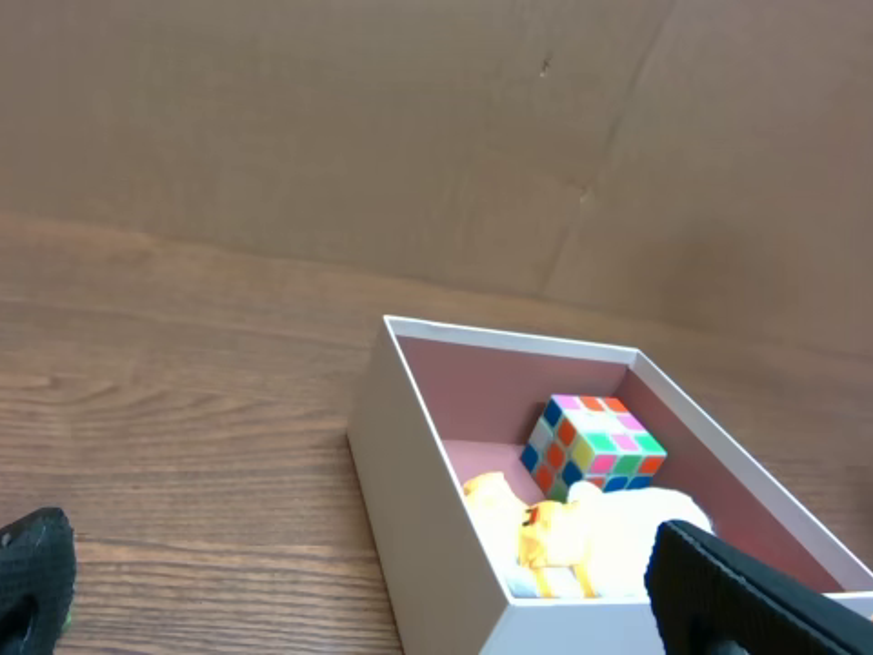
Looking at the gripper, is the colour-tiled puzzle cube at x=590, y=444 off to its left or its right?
Relative to the end effector, the colour-tiled puzzle cube at x=590, y=444 falls on the right.

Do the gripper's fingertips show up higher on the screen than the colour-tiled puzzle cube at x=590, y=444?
No.

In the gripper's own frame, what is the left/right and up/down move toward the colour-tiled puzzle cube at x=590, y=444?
To line the gripper up with the colour-tiled puzzle cube at x=590, y=444 in its own frame, it should move 5.2 in to the right and 5.5 in down.

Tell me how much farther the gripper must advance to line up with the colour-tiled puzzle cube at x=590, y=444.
The axial distance from the jaws to the colour-tiled puzzle cube at x=590, y=444 is 8.2 in.

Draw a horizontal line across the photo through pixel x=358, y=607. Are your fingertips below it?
No.

